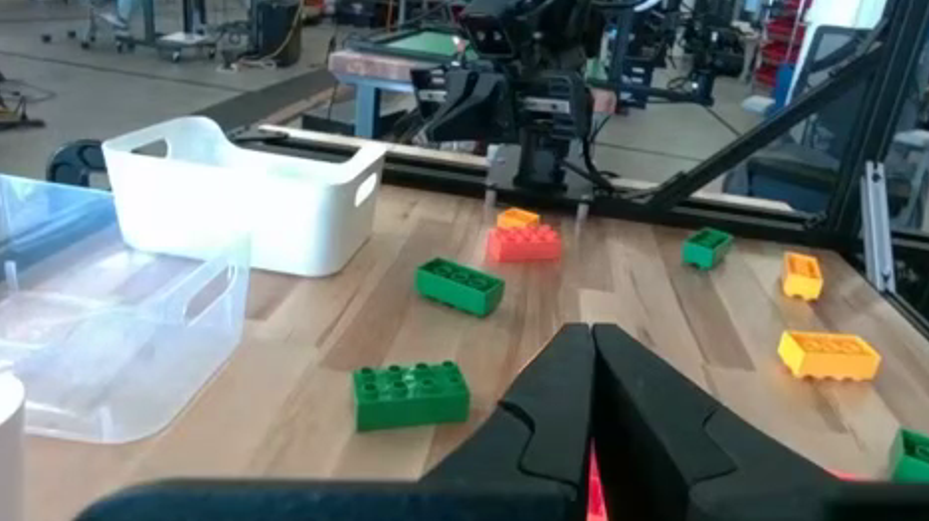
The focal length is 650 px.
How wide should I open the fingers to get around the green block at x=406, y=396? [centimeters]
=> Roughly 3.4 centimeters.
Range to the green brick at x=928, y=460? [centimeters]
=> Roughly 36.5 centimeters.
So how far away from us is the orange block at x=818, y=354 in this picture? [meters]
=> Roughly 0.469 meters.
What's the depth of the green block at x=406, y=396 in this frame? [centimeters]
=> Roughly 36.2 centimeters.
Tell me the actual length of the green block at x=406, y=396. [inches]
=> Roughly 2.5 inches.
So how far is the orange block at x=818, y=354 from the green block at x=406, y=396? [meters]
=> Roughly 0.298 meters.
